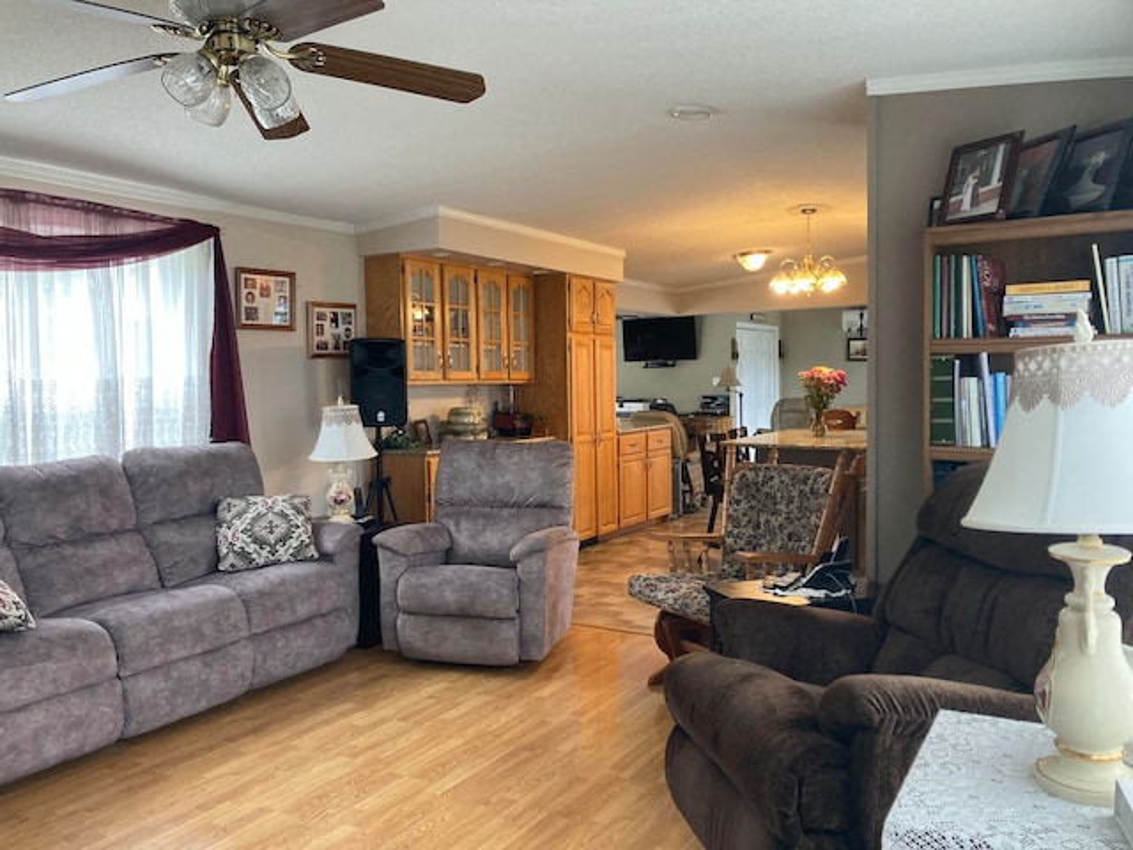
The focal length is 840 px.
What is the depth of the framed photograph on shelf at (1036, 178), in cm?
279.7
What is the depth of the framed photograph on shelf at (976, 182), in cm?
288.7
